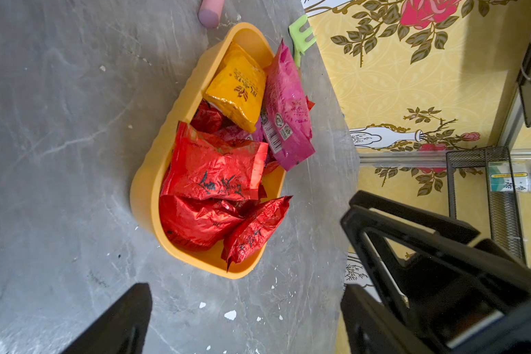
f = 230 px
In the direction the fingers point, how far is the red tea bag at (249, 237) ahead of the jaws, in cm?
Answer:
About 11.0 cm, forward only.
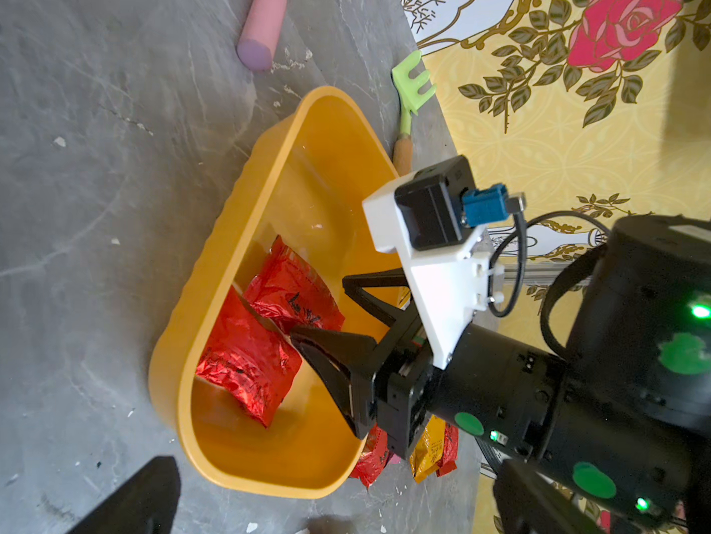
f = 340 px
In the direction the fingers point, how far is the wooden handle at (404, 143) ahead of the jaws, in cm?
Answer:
About 38.2 cm, forward only.
